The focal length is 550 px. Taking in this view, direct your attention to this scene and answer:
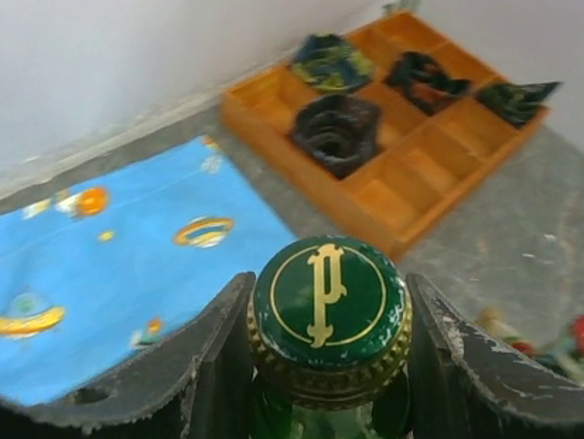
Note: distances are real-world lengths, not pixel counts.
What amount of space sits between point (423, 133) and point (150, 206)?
324 millimetres

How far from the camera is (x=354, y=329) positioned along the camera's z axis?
3.92 inches

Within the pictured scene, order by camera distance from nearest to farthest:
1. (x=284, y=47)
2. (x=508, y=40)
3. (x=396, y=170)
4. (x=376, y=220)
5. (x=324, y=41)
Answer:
(x=376, y=220), (x=396, y=170), (x=324, y=41), (x=284, y=47), (x=508, y=40)

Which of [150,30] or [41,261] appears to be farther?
[150,30]

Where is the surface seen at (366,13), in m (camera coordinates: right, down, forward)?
(0.113, -0.309, 0.817)

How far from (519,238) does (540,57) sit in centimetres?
31.5

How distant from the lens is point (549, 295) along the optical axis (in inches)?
22.52

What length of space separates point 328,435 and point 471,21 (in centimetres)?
83.1

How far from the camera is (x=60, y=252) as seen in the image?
49.9 centimetres

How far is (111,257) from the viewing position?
1.647ft

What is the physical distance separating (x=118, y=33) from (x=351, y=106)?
24.2 centimetres

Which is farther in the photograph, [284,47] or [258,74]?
[284,47]

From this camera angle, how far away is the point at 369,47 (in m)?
0.746

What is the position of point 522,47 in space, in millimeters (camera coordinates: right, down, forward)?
(339, -253, 779)

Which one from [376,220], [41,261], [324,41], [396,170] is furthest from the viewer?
[324,41]

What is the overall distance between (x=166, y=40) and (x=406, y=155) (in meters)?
0.299

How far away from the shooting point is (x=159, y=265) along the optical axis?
1.651 ft

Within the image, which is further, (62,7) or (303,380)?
(62,7)

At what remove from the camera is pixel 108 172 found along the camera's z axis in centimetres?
56.7

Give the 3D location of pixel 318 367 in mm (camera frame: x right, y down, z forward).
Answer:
(5, 25, 95)

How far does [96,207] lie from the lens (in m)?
0.530

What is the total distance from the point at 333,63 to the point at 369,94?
60 millimetres

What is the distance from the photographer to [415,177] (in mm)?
590
